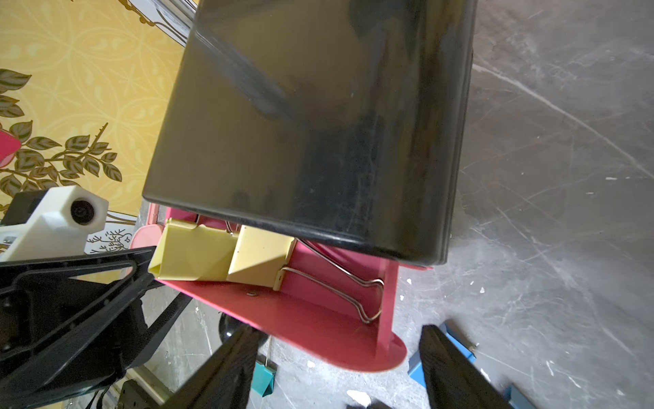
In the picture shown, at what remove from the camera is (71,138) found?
458 millimetres

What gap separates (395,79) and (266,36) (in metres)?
0.085

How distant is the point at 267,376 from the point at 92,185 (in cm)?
53.8

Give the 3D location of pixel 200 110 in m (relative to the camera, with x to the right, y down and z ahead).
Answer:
(-0.081, -0.054, 0.140)

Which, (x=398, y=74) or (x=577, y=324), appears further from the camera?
(x=577, y=324)

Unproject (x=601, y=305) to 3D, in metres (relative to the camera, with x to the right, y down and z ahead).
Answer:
(0.208, 0.073, 0.178)

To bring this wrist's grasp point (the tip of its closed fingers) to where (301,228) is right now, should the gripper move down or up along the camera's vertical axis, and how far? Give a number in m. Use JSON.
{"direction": "up", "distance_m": 0.042}

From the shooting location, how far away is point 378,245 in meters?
0.077

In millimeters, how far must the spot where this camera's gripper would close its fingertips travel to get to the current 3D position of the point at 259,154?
83

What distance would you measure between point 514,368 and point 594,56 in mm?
272

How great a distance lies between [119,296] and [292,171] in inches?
5.53

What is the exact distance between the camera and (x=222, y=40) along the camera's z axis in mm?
146

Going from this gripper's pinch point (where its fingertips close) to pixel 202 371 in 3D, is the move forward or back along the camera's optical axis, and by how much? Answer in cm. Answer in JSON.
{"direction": "back", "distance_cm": 2.7}

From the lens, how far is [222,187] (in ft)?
0.383

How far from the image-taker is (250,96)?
123 mm

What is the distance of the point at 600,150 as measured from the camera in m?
0.196

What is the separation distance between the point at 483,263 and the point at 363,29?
212mm

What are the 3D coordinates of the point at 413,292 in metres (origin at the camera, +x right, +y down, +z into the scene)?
(0.082, 0.083, 0.236)

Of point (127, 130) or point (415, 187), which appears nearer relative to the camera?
point (415, 187)

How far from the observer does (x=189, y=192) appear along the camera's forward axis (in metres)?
0.128

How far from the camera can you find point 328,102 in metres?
0.099

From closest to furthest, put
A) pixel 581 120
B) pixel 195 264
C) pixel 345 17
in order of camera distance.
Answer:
pixel 345 17, pixel 195 264, pixel 581 120

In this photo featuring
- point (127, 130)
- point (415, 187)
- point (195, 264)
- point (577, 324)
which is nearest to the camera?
point (415, 187)

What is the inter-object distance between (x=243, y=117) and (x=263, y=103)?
0.013 metres

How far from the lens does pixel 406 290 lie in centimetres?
23.9

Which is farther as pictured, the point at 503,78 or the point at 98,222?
the point at 503,78

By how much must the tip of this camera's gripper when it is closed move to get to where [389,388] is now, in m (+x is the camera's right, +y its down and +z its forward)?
(0.055, 0.118, 0.133)
